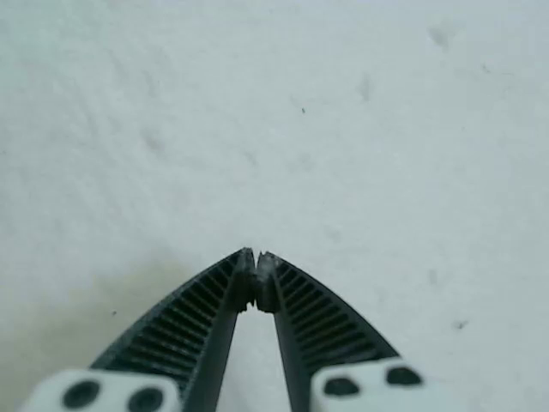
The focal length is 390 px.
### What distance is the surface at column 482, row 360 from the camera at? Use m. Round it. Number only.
0.23

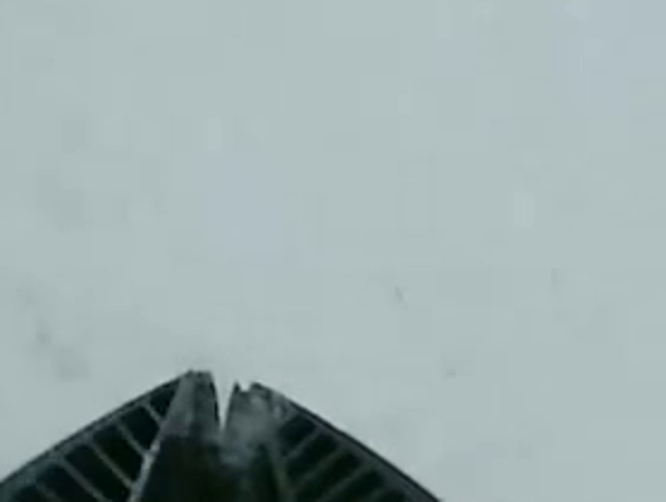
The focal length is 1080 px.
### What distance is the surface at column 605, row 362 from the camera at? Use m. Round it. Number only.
0.27

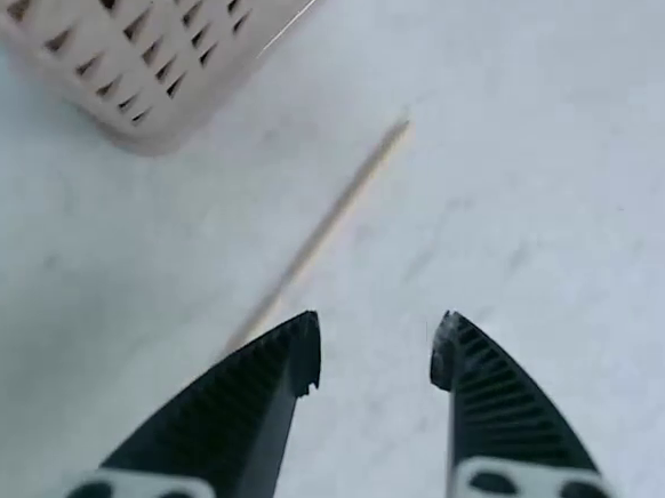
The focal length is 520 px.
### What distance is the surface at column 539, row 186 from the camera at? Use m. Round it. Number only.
0.28

